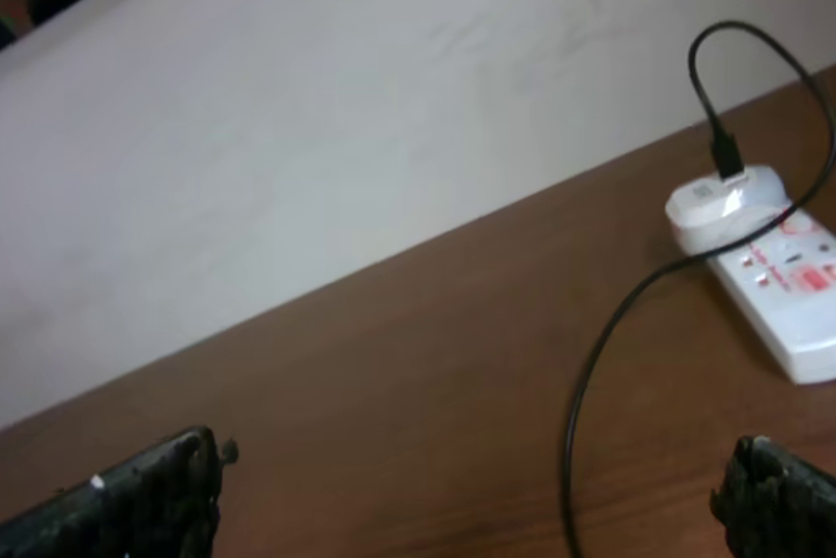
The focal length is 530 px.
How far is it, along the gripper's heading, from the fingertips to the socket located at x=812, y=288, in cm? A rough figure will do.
18 cm
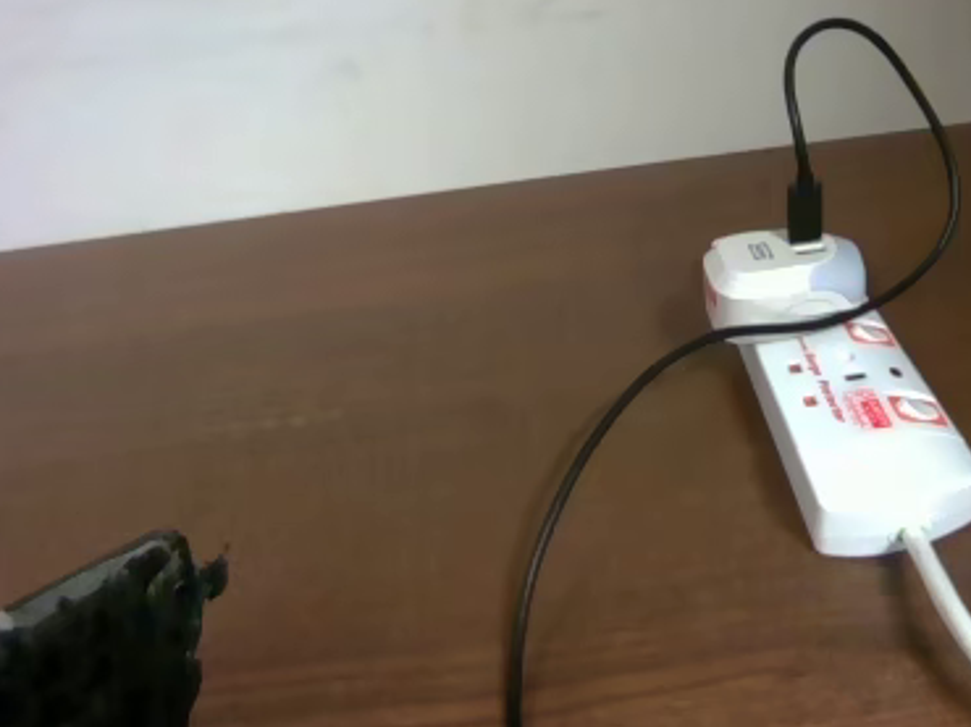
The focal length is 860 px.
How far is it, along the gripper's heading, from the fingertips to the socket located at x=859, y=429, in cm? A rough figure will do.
20 cm
